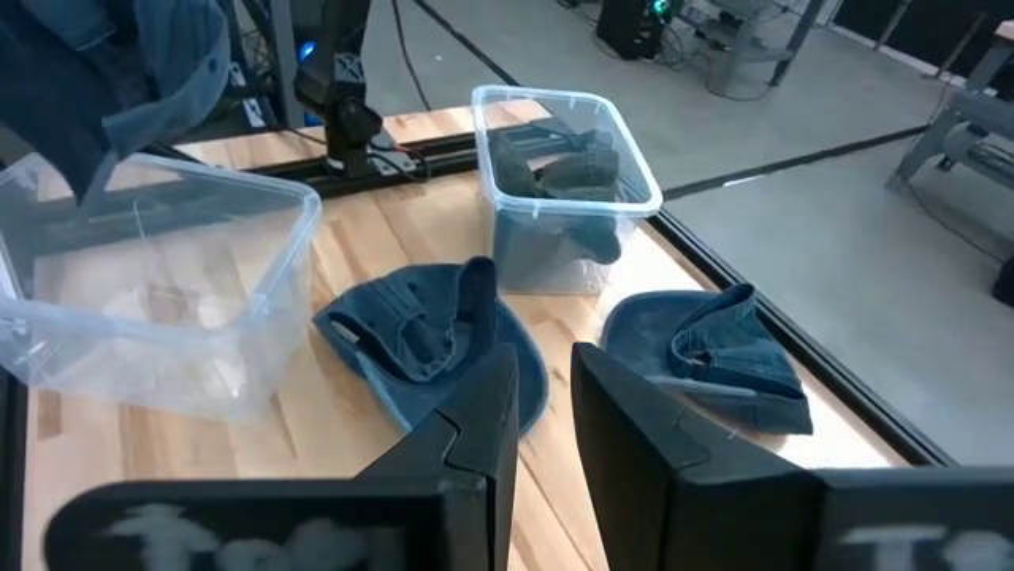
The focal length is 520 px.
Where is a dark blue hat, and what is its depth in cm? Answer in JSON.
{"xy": [688, 338], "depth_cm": 56.6}
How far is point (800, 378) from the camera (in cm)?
57.9
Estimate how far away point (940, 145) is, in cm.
250.4
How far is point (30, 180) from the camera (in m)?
0.491
